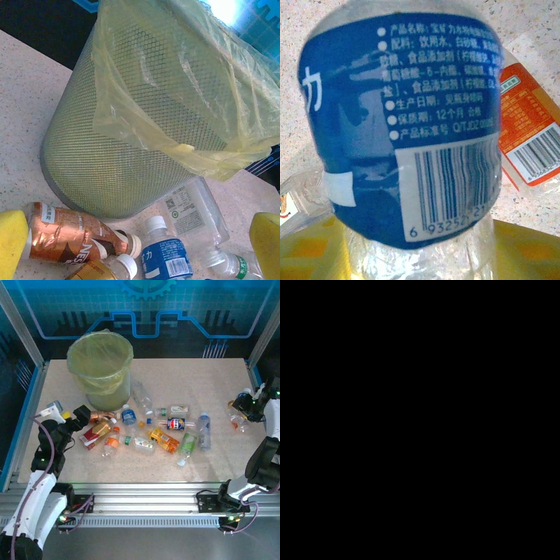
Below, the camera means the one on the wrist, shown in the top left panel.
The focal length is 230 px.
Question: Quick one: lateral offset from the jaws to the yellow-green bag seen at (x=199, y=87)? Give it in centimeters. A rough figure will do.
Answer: From here, 4 centimetres right.

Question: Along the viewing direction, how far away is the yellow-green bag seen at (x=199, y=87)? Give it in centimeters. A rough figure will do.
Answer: I'd say 16 centimetres.

